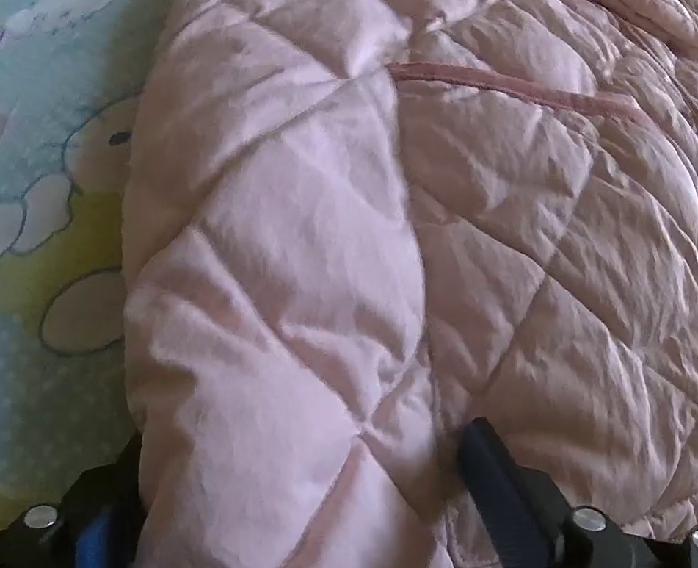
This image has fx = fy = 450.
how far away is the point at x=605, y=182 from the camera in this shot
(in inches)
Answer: 5.5 inches
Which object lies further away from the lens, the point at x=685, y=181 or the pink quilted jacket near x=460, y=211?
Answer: The point at x=685, y=181
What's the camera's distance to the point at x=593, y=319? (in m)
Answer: 0.118 metres
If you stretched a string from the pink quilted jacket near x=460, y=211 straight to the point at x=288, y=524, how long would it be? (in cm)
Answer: 9.5 centimetres
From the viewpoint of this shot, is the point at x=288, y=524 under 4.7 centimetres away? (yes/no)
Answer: No
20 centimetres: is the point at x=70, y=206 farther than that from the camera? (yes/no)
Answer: No
